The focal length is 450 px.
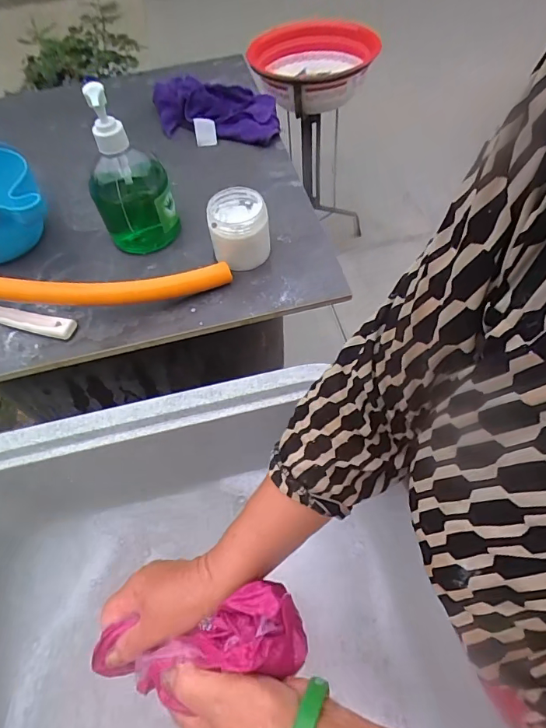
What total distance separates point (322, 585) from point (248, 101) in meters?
0.709

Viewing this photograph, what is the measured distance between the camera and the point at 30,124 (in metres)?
0.757

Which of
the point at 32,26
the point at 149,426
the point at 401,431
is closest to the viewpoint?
the point at 401,431

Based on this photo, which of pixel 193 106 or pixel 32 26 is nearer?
pixel 193 106

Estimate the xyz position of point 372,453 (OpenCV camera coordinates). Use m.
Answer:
(0.077, 0.069, 0.343)

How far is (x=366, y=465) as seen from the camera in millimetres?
340

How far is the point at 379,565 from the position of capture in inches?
20.18

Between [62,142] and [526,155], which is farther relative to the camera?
[62,142]

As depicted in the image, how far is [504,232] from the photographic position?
0.191 meters

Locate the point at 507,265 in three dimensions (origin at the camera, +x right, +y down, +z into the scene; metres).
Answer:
(0.102, -0.043, 0.193)

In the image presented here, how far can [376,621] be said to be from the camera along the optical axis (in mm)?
489

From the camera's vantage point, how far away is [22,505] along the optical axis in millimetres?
497

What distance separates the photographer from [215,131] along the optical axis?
2.169 ft

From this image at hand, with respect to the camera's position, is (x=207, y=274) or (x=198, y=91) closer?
(x=207, y=274)

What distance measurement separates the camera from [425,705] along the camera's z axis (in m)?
0.441

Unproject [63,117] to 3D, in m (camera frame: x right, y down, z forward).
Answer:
(-0.358, -0.420, 0.760)

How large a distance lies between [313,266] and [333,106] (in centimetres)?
117.3

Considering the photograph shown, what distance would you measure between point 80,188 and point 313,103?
1036mm

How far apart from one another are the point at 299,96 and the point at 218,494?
123.9 centimetres

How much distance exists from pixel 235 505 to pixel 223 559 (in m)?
0.227

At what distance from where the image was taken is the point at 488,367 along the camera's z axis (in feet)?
0.671

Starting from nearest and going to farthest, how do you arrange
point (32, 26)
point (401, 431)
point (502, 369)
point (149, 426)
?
point (502, 369), point (401, 431), point (149, 426), point (32, 26)

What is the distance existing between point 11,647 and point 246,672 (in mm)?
360
